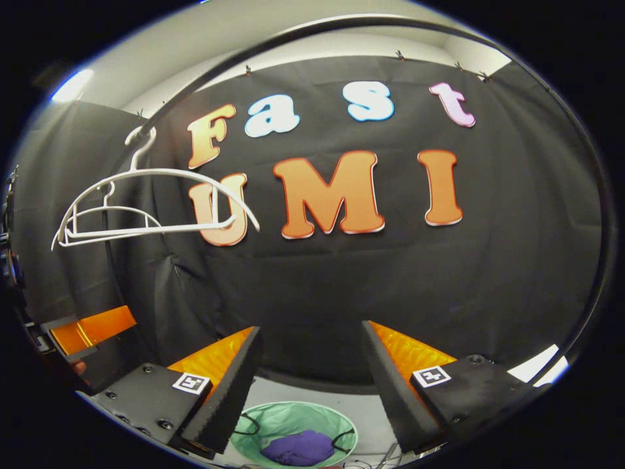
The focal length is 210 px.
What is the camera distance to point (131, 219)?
709 mm

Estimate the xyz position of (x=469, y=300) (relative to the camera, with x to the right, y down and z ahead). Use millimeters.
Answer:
(678, 315, 672)

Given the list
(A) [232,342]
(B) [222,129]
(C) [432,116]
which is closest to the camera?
(A) [232,342]

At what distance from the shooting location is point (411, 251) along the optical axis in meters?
0.701

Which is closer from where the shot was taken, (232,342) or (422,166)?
(232,342)

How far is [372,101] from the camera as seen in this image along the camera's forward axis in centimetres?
63.7

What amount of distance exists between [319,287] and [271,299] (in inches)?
8.78

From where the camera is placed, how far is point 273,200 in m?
0.761

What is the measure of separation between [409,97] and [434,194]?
0.468 metres

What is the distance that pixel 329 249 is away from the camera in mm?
755

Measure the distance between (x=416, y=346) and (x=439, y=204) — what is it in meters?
0.715

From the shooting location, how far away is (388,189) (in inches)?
26.93

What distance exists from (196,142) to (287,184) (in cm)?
51.7

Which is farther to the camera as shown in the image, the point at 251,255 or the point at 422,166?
the point at 251,255

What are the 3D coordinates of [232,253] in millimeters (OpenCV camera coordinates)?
(-333, 90, 827)

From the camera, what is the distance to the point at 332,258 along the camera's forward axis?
758 mm

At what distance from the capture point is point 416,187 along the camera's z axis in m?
0.665
